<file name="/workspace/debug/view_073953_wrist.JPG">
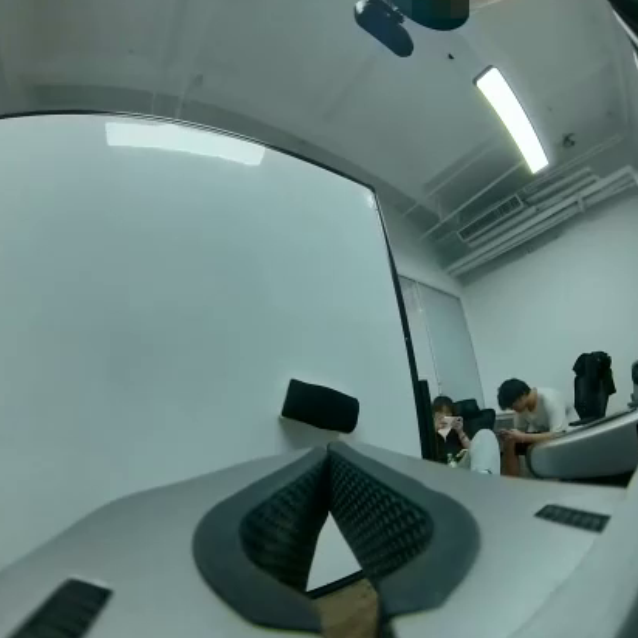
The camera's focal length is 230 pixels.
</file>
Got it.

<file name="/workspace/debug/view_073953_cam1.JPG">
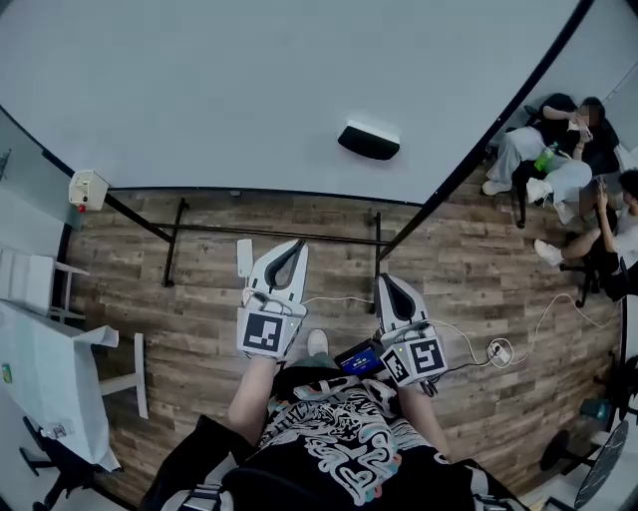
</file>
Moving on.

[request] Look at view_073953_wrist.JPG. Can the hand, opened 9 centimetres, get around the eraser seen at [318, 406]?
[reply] yes
